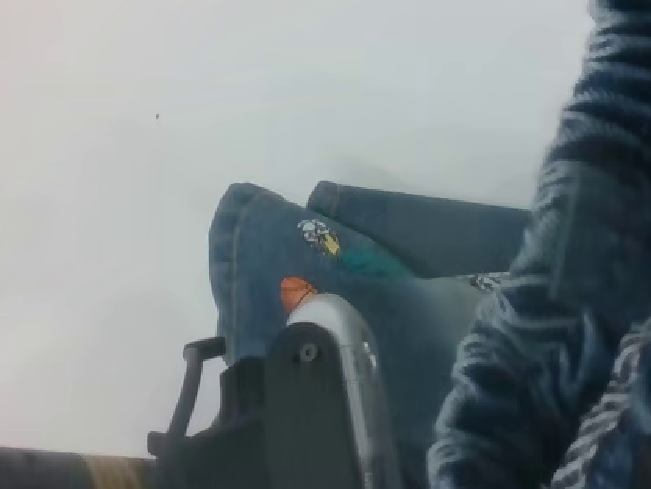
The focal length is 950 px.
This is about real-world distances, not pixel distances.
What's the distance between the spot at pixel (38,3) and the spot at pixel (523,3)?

About 41.9cm

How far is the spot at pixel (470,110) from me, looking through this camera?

About 44.7cm

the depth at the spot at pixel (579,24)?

About 42.6cm

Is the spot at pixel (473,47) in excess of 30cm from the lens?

Yes

